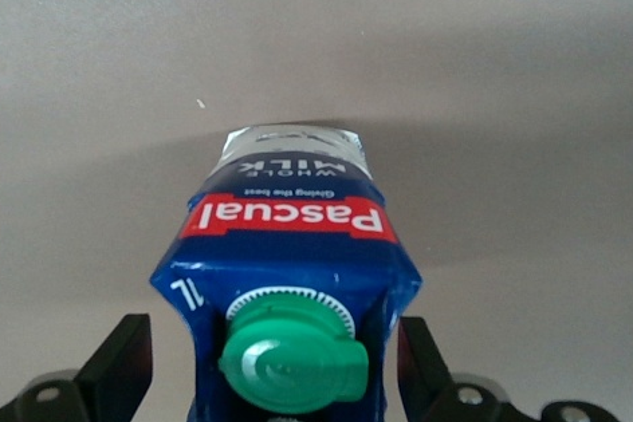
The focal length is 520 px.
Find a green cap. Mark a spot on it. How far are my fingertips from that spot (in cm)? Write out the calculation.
Where the fingertips would meet: at (273, 354), depth ≈ 16.4 cm
Green cap: at (291, 348), depth ≈ 12.0 cm
Ahead = object depth − fingertip depth = 12.0 − 16.4 = -4.4 cm
Right of the fingertips ≈ 0.7 cm
Down from the fingertips ≈ -1.8 cm
Straight-line distance = √(ahead² + right² + down²) = √((-4.4)² + 0.7² + (-1.8)²) = 4.8 cm
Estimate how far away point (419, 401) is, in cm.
12.7
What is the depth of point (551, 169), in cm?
31.5
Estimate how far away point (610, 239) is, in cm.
32.8
